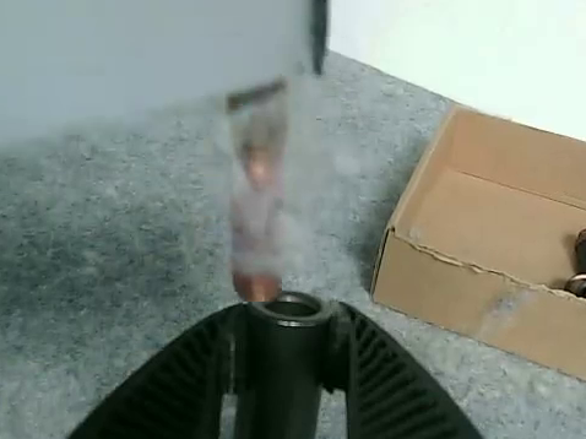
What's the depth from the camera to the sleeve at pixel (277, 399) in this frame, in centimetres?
I'd say 11.5 cm.
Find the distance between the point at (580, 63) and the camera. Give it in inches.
Close to 16.2 in.
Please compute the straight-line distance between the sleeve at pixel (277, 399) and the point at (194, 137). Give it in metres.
Around 0.310 m, point to point.
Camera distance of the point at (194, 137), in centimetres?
I'd say 40.1 cm.
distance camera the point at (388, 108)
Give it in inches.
I'd say 18.3 in.
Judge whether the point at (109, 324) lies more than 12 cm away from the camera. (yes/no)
Yes.
